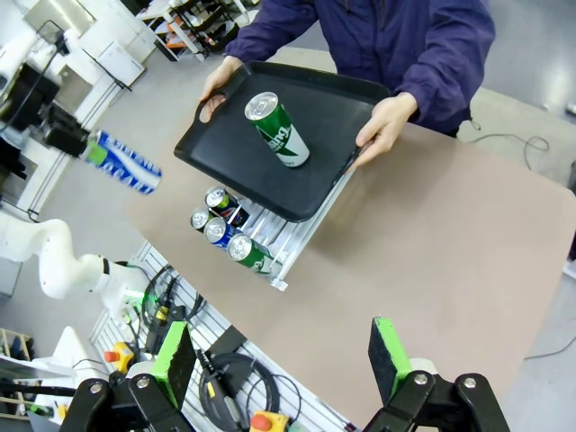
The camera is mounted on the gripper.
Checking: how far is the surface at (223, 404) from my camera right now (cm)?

It's 71.8 cm away.

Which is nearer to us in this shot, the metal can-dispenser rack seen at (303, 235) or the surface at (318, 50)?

The metal can-dispenser rack seen at (303, 235) is nearer.

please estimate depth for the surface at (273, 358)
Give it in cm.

I'd estimate 61.6 cm.

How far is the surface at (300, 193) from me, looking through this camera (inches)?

Depth: 21.1 in.

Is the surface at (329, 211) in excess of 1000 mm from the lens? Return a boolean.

False

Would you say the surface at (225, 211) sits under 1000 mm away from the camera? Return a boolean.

True

